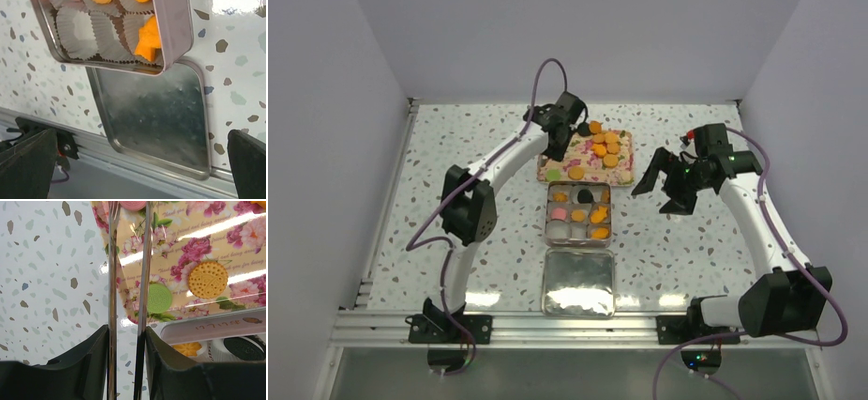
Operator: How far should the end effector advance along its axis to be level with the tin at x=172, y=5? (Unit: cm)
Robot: 16.4
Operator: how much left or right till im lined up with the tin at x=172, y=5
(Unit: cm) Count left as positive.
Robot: -2.8
